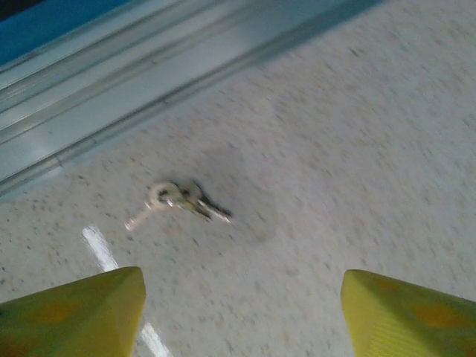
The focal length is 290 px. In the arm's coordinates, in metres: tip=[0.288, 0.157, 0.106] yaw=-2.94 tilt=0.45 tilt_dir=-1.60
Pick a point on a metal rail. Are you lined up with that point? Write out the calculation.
Metal rail: pixel (111, 89)
Spot straight below the gripper: (226, 225)
Error right in the image ≈ -0.076 m
Error up in the image ≈ 0.091 m
Image right, in the arm's axes = (cos(yaw), sin(yaw)) = (cos(-2.94), sin(-2.94)) = (-0.980, -0.200)
Image up, in the arm's axes = (-sin(yaw), cos(yaw)) = (0.200, -0.980)
Move = error right × image right + error up × image up = -0.076 × (-0.980, -0.200) + 0.091 × (0.200, -0.980) = (0.093, -0.074) m
Goal = tip + move = (0.288, 0.157) + (0.093, -0.074) = (0.381, 0.083) m
Distance to move = √(0.093² + (-0.074)²) = 0.119 m
Lined up (within 0.02 m)? 0.119 ≥ 0.02, so no
